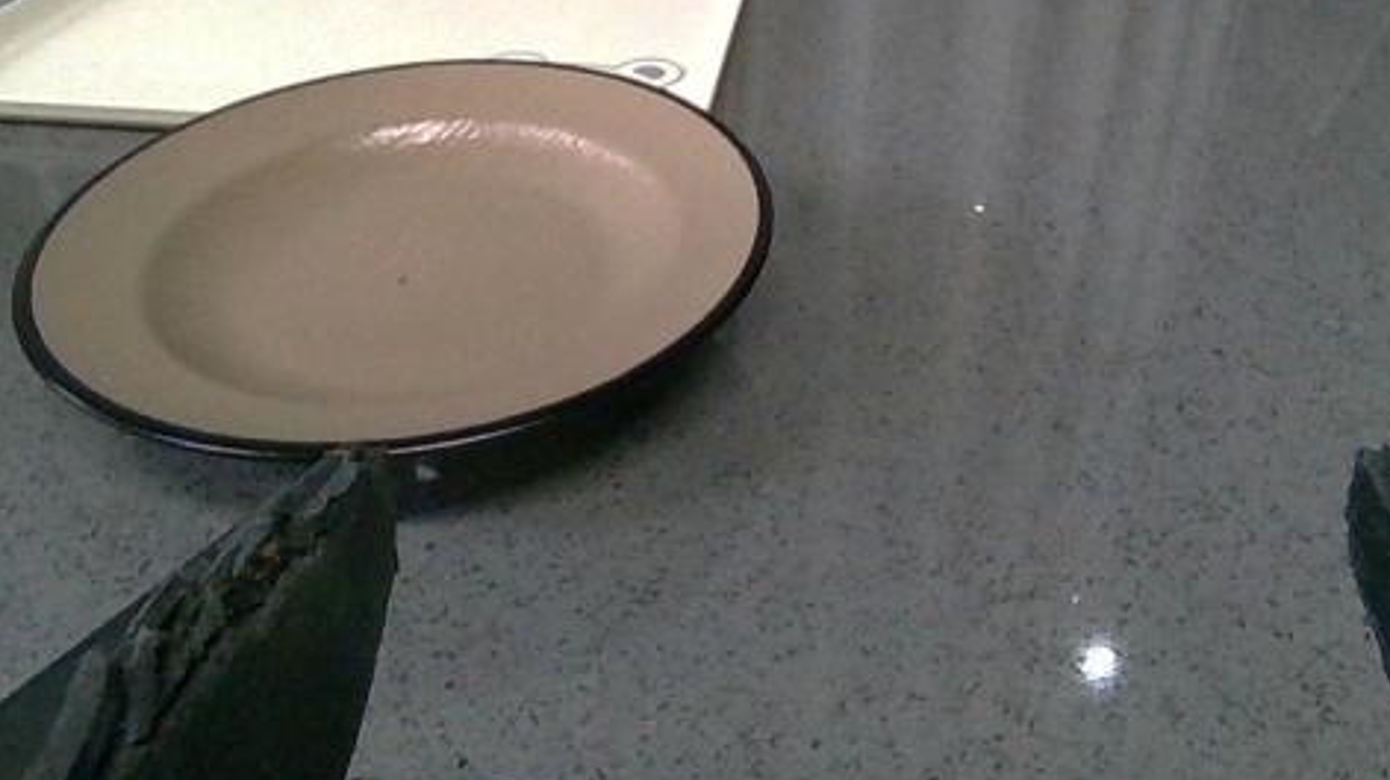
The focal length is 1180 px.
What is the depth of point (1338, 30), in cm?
64.7
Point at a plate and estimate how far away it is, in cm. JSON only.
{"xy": [413, 260], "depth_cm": 40.0}
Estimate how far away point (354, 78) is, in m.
0.45
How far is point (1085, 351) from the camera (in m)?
0.39
